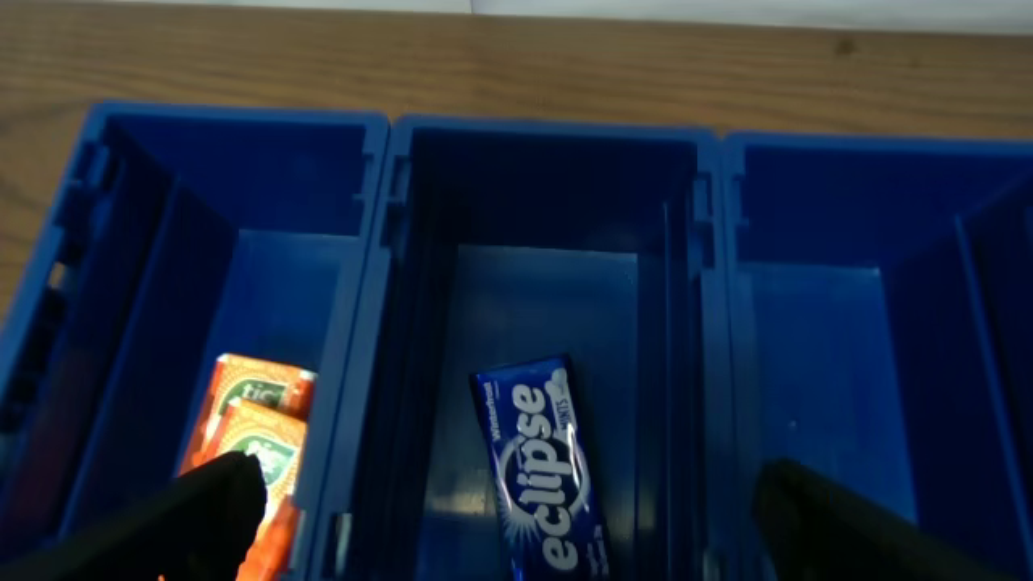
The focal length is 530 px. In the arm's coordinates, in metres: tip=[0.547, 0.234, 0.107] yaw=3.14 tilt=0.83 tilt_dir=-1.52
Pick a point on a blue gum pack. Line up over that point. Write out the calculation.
Blue gum pack: pixel (543, 460)
Going straight down, the gripper lands at: (527, 468)
Offset right in the picture ≈ 0.006 m
Offset up in the picture ≈ 0.003 m
Picture right, in the arm's axes = (cos(yaw), sin(yaw)) = (cos(3.14), sin(3.14)) = (-1.000, 0.002)
Picture up, in the arm's axes = (-sin(yaw), cos(yaw)) = (-0.002, -1.000)
Move = offset right * picture right + offset up * picture up = 0.006 * (-1.000, 0.002) + 0.003 * (-0.002, -1.000) = (-0.006, -0.003) m
Target = tip + move = (0.547, 0.234) + (-0.006, -0.003) = (0.541, 0.231) m
Distance to move = sqrt((-0.006)^2 + (-0.003)^2) = 0.007 m
Lined up to begin with (within 0.02 m)? 0.007 < 0.02, so yes
